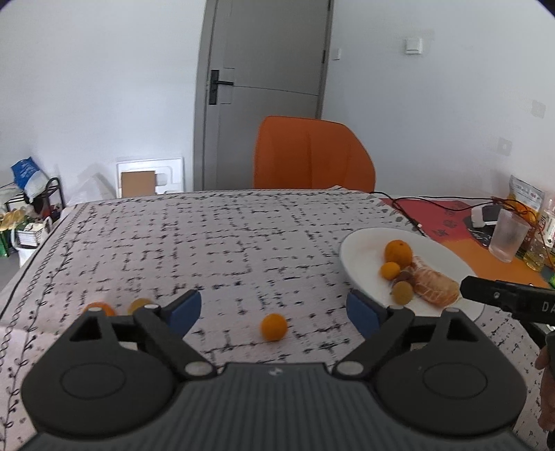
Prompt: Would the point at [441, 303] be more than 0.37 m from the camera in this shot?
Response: nope

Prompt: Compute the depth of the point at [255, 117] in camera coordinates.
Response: 1.59 m

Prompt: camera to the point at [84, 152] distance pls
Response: 1.30 m

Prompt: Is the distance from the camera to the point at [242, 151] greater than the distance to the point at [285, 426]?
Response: yep

